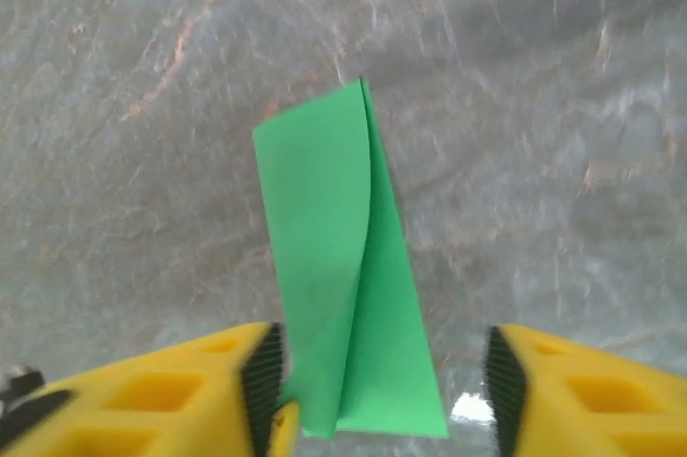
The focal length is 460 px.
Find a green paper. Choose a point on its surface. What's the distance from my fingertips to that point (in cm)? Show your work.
Where the fingertips would meet: at (385, 343), depth ≈ 9.3 cm
Green paper: at (361, 377), depth ≈ 26.0 cm
Ahead = object depth − fingertip depth = 26.0 − 9.3 = 16.7 cm
Right of the fingertips ≈ -1.3 cm
Down from the fingertips ≈ 8.2 cm
Total distance = √(ahead² + right² + down²) = √(16.7² + (-1.3)² + 8.2²) = 18.6 cm
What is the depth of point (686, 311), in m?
0.173
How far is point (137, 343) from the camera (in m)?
0.398
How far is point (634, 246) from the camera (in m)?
0.182
